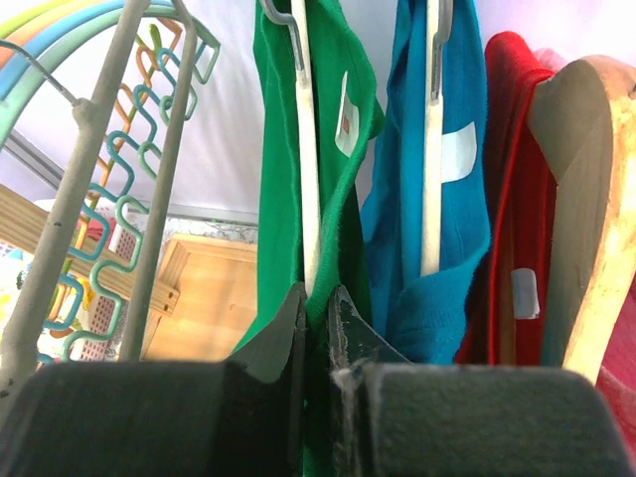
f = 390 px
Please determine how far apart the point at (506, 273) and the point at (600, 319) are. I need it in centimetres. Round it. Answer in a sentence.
The point at (506, 273) and the point at (600, 319) sit about 10 cm from each other.
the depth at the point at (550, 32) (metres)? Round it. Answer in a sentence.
From the lens, the point at (550, 32) is about 0.34 m away.
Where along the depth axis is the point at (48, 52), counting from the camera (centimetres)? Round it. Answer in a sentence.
The depth of the point at (48, 52) is 22 cm.
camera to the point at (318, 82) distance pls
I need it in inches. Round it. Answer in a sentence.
The depth of the point at (318, 82) is 6 in.
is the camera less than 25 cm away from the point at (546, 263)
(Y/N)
Y
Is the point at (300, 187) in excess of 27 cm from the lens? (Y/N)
N
